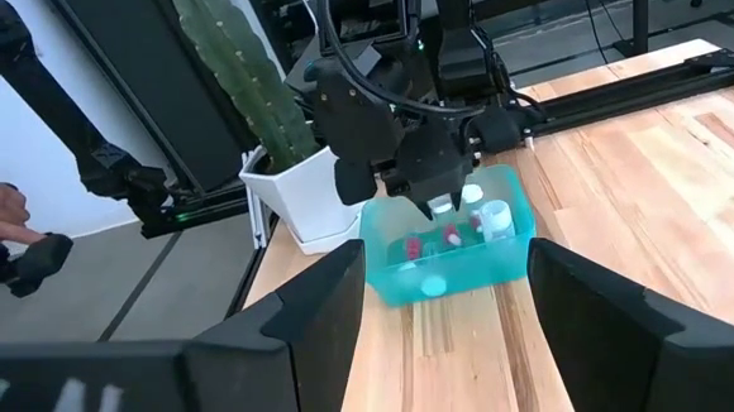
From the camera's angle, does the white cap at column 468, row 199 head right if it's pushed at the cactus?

no

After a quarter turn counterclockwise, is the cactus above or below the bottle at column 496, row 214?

below

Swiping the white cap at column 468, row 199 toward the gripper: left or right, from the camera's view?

left

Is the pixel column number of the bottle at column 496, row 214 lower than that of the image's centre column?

no

